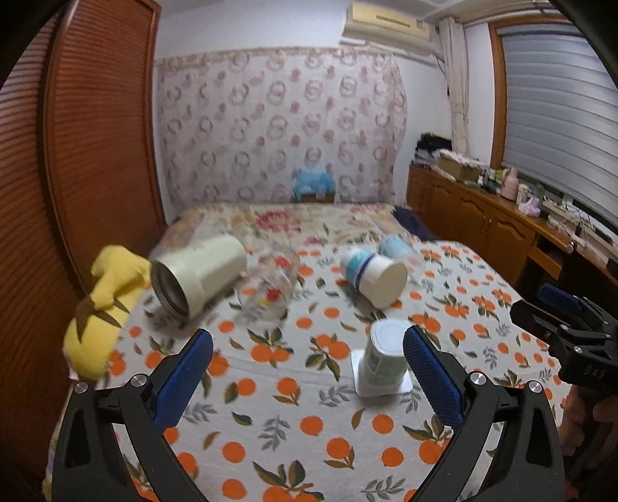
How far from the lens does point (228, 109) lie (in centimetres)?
168.0

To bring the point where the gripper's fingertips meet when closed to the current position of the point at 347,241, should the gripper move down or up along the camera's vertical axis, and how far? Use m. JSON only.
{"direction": "up", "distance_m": 0.134}

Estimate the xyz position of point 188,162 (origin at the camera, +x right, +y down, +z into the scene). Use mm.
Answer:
(-1116, -925, 1860)

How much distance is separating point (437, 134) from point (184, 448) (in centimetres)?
276.3

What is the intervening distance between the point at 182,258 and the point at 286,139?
197.2 cm

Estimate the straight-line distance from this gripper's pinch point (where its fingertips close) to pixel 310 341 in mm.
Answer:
153

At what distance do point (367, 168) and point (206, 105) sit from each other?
160.9cm

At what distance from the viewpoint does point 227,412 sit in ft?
0.615

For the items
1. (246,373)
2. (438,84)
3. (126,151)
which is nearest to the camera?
(246,373)

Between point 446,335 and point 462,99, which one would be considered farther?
point 462,99

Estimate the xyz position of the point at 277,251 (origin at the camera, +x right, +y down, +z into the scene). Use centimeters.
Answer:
(-4.4, -1.6, 34.0)

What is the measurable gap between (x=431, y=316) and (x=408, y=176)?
2289 millimetres

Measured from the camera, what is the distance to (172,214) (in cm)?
206.7

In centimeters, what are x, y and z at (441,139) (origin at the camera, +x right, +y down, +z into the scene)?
(124.8, -115.5, 176.7)

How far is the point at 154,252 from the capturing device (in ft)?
2.814

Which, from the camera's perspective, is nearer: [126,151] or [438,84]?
[126,151]

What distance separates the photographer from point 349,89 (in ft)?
5.574

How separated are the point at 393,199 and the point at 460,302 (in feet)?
7.031

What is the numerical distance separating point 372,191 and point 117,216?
209.0cm

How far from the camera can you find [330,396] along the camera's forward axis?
0.209 m

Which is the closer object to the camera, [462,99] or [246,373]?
[246,373]

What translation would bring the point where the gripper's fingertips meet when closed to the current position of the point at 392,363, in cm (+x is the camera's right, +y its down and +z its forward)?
(7.4, 5.4, 5.7)

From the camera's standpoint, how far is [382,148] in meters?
1.986

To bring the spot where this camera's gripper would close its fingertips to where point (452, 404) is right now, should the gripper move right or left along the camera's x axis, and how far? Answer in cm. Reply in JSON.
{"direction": "right", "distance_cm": 4.8}

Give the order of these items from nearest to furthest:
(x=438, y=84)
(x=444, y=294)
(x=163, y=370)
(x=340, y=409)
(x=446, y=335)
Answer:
1. (x=163, y=370)
2. (x=340, y=409)
3. (x=446, y=335)
4. (x=444, y=294)
5. (x=438, y=84)

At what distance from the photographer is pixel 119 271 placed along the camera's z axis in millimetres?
447

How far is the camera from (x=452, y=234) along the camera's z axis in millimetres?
1618
